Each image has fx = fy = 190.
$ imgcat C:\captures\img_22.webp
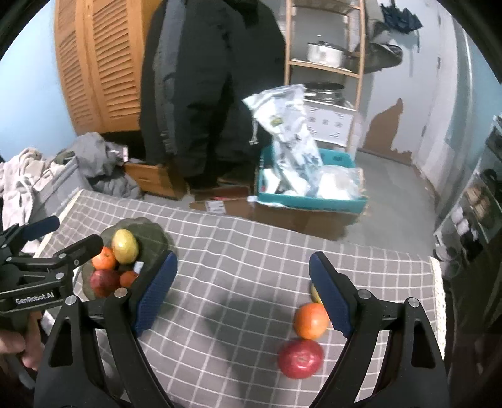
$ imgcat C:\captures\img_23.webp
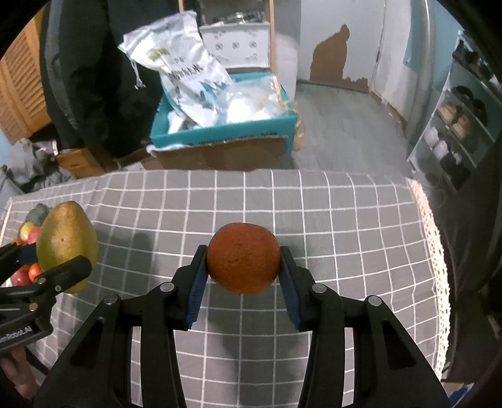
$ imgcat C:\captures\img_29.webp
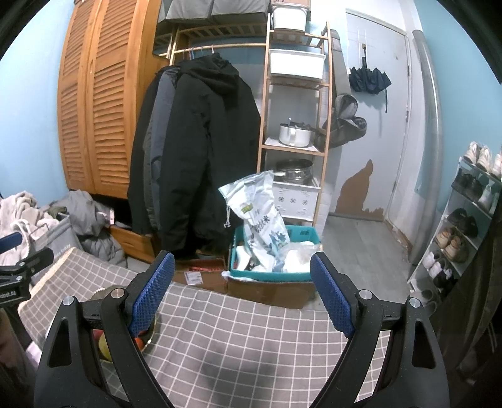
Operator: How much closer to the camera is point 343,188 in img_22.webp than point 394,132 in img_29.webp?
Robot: 68.7 cm
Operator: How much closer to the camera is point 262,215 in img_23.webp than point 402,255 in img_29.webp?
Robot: 86.6 cm
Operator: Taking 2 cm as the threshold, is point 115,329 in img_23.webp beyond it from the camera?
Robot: Yes
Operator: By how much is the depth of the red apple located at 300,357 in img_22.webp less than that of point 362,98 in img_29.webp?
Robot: 99.4 cm
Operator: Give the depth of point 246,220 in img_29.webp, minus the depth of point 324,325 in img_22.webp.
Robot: 40.8 cm
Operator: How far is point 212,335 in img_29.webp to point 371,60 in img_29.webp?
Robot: ~198.2 cm
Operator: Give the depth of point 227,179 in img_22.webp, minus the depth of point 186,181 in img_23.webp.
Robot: 68.2 cm
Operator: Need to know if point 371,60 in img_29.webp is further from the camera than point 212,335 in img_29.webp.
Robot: Yes
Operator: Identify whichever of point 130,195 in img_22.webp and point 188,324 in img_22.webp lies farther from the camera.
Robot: Point 130,195 in img_22.webp
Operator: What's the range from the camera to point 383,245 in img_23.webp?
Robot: ~21.9 cm
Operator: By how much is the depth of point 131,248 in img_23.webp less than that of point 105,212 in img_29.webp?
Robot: 70.0 cm
